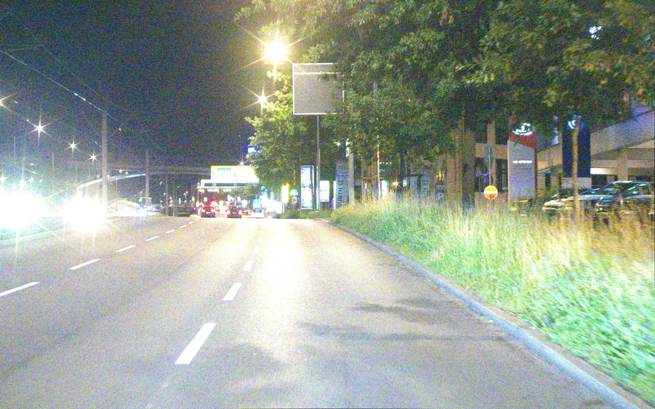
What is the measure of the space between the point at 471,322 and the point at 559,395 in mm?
4873

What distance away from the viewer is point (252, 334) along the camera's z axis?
12.3 meters

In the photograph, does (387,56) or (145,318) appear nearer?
(145,318)

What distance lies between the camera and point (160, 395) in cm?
853

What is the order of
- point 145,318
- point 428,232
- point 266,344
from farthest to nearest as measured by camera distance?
point 428,232 > point 145,318 > point 266,344

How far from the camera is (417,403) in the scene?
330 inches

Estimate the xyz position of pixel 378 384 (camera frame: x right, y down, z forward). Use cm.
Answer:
(42, 143, 915)

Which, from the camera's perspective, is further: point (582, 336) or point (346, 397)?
point (582, 336)

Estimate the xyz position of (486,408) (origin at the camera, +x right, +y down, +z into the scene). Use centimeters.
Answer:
(113, 145, 817)

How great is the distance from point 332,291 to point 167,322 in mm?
4753

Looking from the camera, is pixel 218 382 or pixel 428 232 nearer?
pixel 218 382

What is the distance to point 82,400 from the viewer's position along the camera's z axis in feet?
27.5

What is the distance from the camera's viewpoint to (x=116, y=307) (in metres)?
14.8

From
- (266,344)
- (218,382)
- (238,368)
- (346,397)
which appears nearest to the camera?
(346,397)

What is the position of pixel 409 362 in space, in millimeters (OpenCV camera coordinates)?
(740, 1426, 10331)

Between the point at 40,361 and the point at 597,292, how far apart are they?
17.6 ft

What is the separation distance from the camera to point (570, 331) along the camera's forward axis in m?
11.0

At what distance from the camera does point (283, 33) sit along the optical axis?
1031 inches

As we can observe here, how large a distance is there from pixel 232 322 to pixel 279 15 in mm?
13917

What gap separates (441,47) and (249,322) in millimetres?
10938

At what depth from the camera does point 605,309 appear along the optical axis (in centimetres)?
1103

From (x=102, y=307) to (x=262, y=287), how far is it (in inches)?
149

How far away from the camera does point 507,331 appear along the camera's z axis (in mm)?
12697
